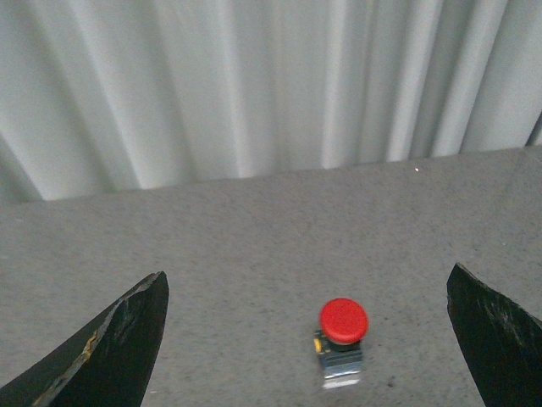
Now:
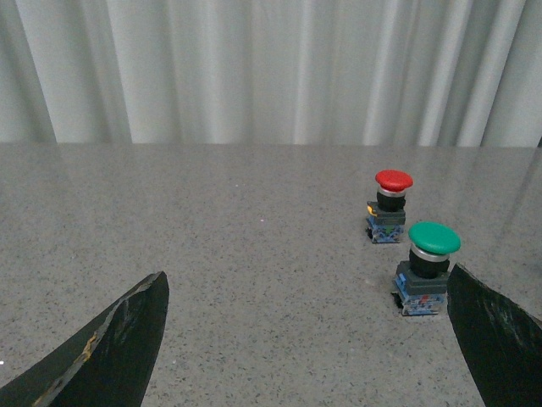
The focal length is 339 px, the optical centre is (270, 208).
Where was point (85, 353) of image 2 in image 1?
on the gripper
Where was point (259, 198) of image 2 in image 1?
[191, 297]
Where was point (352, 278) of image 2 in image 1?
out of view
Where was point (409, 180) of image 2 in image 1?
[366, 318]
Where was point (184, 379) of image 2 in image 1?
out of view
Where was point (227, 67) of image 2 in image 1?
[137, 97]
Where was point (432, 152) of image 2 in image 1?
[404, 166]
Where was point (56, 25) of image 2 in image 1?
out of view
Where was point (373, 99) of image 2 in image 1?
[328, 114]
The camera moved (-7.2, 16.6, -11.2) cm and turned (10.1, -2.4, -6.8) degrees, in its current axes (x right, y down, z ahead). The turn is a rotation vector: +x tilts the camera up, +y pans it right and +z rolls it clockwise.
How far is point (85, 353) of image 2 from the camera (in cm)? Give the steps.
In image 1: it moves with the camera, so can't triangulate
Depth ≈ 6.6 cm
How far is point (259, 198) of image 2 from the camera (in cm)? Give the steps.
In image 1: (191, 297)
Lens distortion: small
Without the rotation = (191, 297) rotated by (-10.1, 2.4, 6.8) degrees = (187, 353)
Shift in y = 353 - 198 = 155 px
Pixels from centre = 353 - 208 = 145 px
Depth = (focal length × move down - pixels from centre × move ahead) / shift = (339 × 16.6 - 145 × (-11.2)) / 155 = (5627.4 - (-1624)) / 155 = 7251.4 / 155 = 46.8 cm
